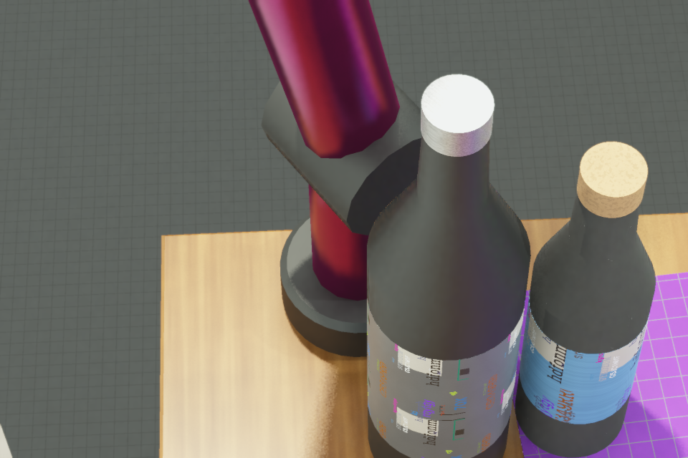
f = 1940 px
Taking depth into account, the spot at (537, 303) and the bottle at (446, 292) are 0.09 m apart.
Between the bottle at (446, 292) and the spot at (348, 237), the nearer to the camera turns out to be the bottle at (446, 292).
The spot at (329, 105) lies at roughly 0.89 m from the camera.
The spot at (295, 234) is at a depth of 1.08 m.
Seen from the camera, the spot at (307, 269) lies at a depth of 1.07 m.
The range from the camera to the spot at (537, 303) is 0.94 m.
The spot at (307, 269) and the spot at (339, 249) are 0.06 m apart.
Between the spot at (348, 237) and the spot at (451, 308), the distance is 0.14 m.
